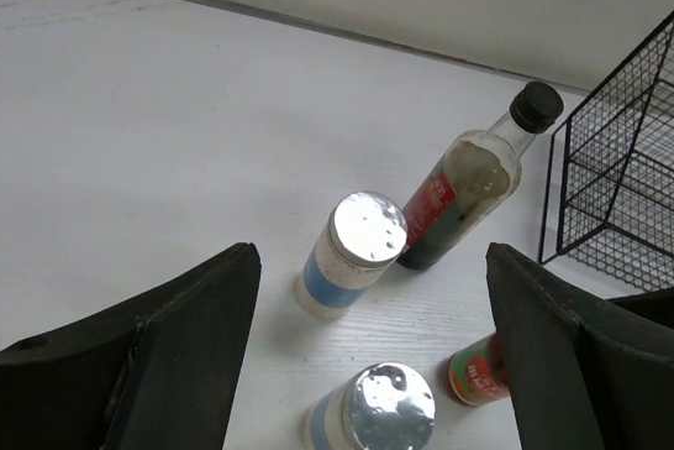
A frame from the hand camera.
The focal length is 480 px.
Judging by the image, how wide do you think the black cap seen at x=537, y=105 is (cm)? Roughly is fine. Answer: I'd estimate 3cm.
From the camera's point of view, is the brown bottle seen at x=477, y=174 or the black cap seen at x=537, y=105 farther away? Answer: The more distant is the brown bottle.
